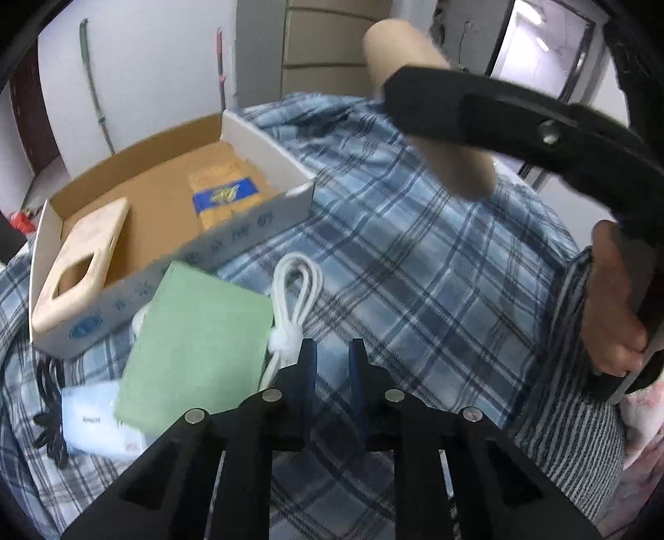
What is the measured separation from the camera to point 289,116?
26.0 centimetres

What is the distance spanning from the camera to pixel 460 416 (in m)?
0.06

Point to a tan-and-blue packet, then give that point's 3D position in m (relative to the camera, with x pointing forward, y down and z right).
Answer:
(226, 195), at (0.183, -0.067, -0.083)

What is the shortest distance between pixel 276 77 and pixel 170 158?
32.27 inches

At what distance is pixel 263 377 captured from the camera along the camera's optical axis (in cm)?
12.3

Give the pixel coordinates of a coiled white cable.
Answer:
(295, 291)

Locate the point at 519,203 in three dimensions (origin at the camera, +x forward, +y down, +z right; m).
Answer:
(0.222, -0.087, 0.213)

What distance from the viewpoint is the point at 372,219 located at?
0.668ft

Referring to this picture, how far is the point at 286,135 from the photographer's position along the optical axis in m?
0.27

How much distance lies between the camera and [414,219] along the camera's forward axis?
0.734 feet

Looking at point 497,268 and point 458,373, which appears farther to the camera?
point 497,268

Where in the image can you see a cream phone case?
[83,266]

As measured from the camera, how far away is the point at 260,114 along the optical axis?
0.846ft

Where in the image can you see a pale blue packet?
(93, 416)

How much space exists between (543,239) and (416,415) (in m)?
0.27

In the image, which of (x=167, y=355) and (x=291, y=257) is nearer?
(x=167, y=355)

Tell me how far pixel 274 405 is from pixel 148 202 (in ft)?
0.75

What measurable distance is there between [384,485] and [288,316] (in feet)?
0.38

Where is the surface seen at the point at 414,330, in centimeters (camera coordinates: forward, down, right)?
(16.3, 3.3, 5.5)

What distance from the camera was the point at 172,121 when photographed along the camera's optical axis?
0.88 m

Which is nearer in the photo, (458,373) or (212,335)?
(212,335)
